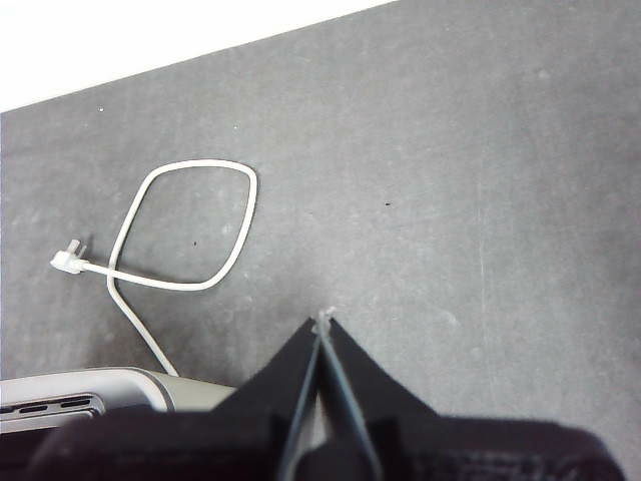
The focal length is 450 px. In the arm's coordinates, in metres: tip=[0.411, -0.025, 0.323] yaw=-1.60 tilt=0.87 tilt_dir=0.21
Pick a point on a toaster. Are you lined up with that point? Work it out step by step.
Toaster: at (94, 399)
Going straight down, the gripper lands at: (415, 420)
Gap right in the image: about -0.178 m
Gap up in the image: about -0.001 m
Image right, in the arm's axes = (cos(yaw), sin(yaw)) = (cos(-1.60), sin(-1.60)) = (-0.029, -1.000)
Image up, in the arm's axes = (-sin(yaw), cos(yaw)) = (1.000, -0.029)
Move = gap right * image right + gap up * image up = -0.178 * (-0.029, -1.000) + (-0.001) * (1.000, -0.029) = (0.004, 0.178) m
Goal = tip + move = (0.411, -0.025) + (0.004, 0.178) = (0.415, 0.153) m
Distance to move = sqrt(0.004^2 + 0.178^2) = 0.178 m
Lined up (within 0.02 m)? 0.178 >= 0.02, so no
